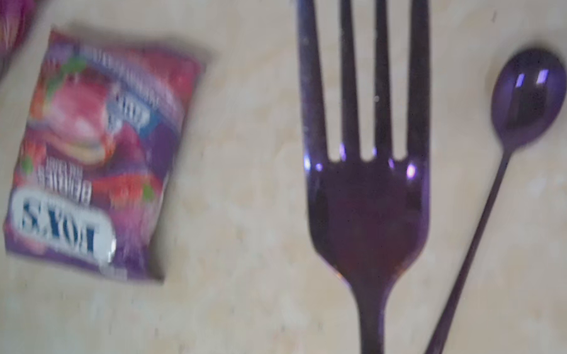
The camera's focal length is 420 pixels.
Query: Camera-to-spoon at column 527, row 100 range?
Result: Around 21.9 centimetres
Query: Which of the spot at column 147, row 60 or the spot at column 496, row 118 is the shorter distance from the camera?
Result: The spot at column 496, row 118
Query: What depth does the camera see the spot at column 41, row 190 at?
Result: Around 33.3 centimetres
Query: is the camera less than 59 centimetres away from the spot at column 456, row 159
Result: Yes
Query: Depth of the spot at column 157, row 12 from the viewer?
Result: Around 34.0 centimetres
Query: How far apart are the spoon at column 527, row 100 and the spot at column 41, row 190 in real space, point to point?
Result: Around 32.1 centimetres
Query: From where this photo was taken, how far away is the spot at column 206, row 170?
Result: Around 31.2 centimetres
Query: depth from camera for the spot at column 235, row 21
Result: Around 31.3 centimetres
